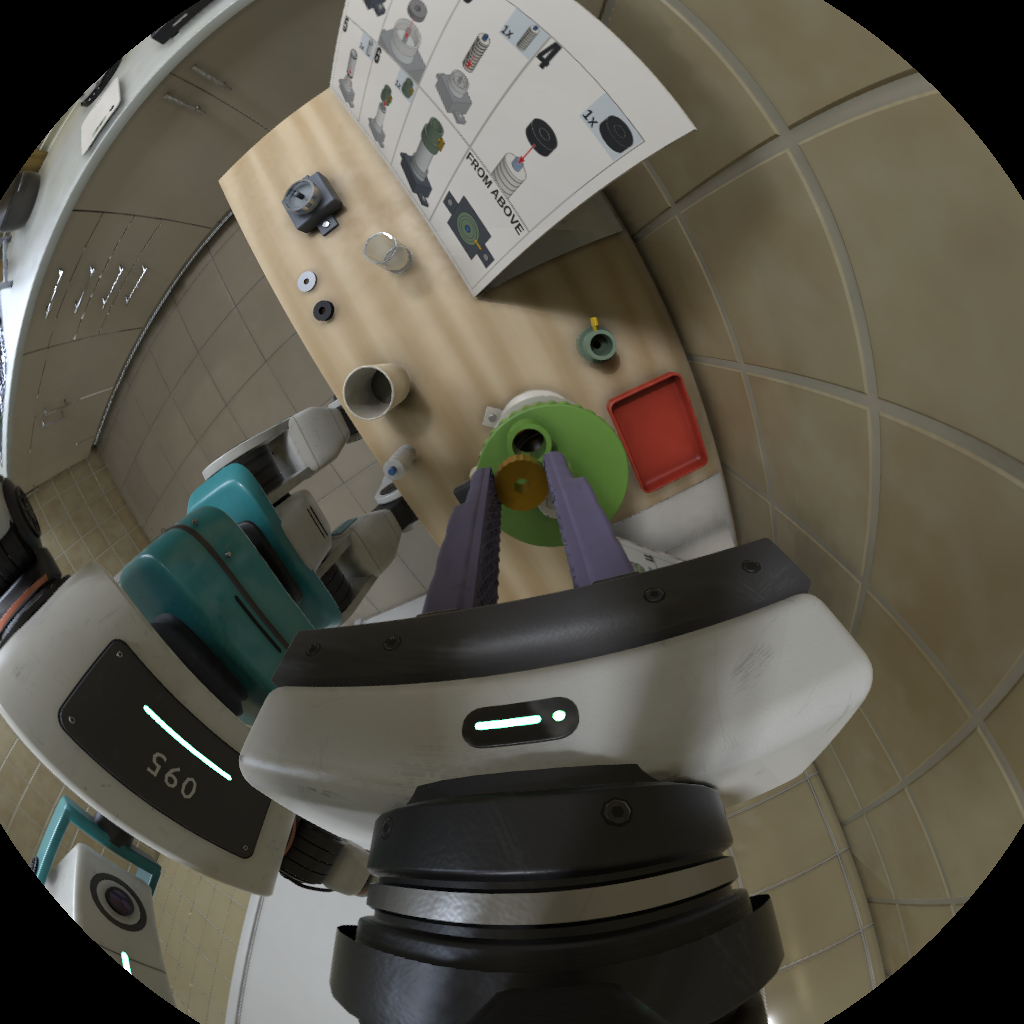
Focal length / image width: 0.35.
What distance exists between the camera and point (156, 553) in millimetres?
224

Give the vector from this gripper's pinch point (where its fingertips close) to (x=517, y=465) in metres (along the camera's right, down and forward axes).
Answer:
(-0.003, -0.006, -0.017)

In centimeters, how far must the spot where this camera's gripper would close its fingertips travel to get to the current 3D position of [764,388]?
24.4

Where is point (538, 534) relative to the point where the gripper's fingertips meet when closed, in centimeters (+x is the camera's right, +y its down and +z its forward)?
(1.7, 3.8, 9.2)

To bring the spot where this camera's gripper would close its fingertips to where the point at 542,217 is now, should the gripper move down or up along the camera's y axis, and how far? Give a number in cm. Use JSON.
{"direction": "up", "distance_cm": 20.0}

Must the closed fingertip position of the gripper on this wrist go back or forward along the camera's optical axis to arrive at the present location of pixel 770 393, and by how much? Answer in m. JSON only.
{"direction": "forward", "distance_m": 0.043}

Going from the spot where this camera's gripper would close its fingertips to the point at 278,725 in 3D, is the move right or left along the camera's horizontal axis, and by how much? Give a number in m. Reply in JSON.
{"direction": "left", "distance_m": 0.055}

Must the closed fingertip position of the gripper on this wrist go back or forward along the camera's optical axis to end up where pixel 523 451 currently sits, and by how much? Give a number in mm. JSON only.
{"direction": "forward", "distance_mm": 83}

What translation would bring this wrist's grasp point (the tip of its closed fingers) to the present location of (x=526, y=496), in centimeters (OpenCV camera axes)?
(0.3, 1.0, -0.8)

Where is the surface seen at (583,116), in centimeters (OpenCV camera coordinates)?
(4.2, -23.2, 11.6)

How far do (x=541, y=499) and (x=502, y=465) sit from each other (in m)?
0.029

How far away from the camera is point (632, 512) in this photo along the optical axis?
1.563 feet

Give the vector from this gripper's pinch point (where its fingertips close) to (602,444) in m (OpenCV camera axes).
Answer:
(0.063, -0.032, 0.057)

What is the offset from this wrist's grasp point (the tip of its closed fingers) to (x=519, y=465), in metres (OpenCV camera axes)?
(-0.002, -0.006, -0.017)

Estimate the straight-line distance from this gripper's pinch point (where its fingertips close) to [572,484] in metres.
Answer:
0.058

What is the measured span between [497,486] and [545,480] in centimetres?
2.6

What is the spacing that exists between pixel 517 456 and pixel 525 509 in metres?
0.030

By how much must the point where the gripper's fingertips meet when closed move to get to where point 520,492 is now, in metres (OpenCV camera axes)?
(-0.001, 0.008, -0.008)

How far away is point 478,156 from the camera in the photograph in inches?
7.51

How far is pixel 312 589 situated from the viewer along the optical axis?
501mm
